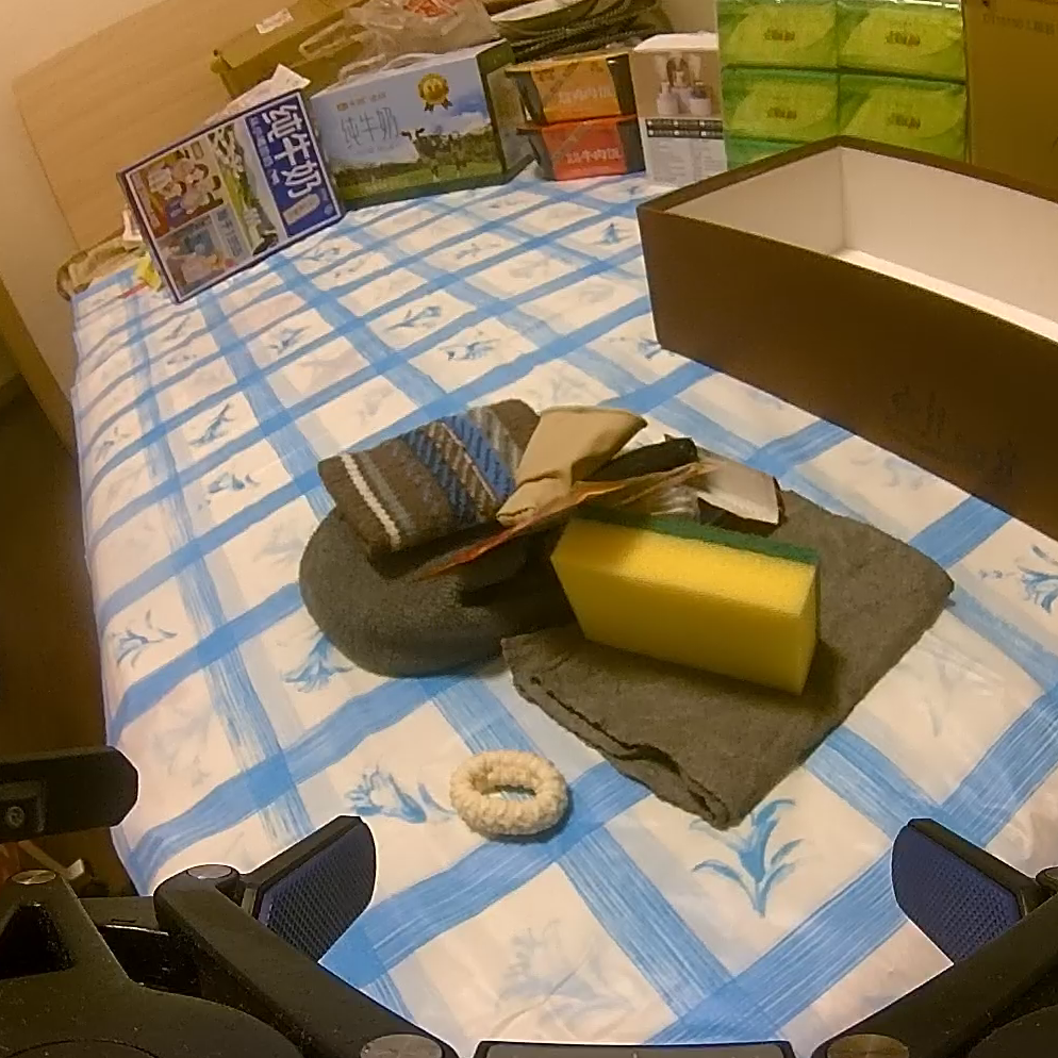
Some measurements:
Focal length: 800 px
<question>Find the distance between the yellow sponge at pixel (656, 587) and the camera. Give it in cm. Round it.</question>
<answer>Approx. 33 cm.</answer>
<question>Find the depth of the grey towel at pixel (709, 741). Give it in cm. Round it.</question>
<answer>Approx. 34 cm.</answer>
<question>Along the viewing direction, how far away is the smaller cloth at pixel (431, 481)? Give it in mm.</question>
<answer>Approx. 444 mm.</answer>
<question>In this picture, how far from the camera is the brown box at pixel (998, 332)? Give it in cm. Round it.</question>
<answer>Approx. 35 cm.</answer>
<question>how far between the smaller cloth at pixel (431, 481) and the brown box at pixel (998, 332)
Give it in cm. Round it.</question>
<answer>Approx. 32 cm.</answer>
